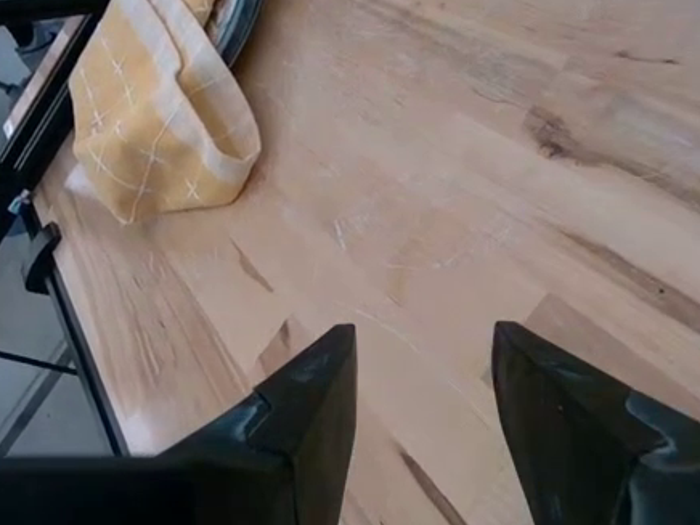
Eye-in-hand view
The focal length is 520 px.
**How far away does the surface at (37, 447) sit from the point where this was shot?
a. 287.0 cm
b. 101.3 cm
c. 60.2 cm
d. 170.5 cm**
d

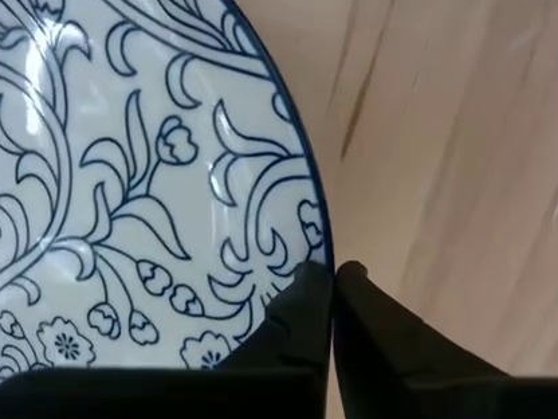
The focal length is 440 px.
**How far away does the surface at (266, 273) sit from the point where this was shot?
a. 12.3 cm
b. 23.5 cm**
a

